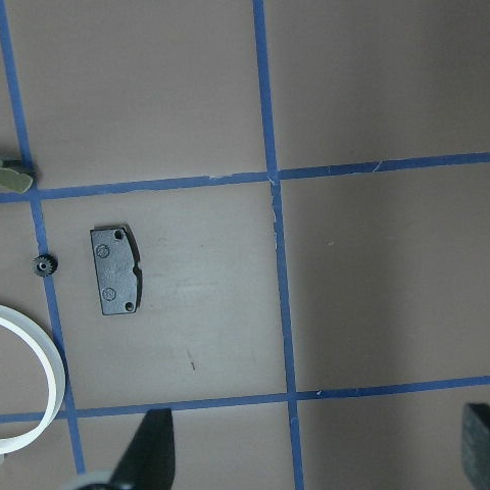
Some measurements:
Relative to the end effector, the small black bearing gear falls on the left.
As far as I can tell, the small black bearing gear is 48 centimeters from the camera.
